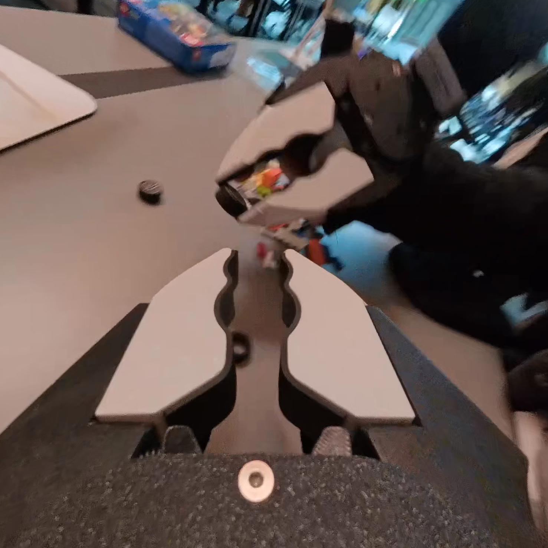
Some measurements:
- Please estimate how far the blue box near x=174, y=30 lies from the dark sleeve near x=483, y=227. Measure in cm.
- The actual distance between the blue box near x=174, y=30 and the dark sleeve near x=483, y=227 is close to 52.2 cm.
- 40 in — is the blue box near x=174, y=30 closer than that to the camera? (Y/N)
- Y
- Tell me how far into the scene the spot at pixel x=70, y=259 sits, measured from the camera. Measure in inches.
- The spot at pixel x=70, y=259 sits 7.8 in from the camera.
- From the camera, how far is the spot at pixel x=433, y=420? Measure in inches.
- The camera is separated from the spot at pixel x=433, y=420 by 2.5 in.
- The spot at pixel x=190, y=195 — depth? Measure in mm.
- The estimated depth of the spot at pixel x=190, y=195 from the camera is 299 mm.
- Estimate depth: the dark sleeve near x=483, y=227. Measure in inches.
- The z-distance from the camera to the dark sleeve near x=483, y=227 is 13.1 in.
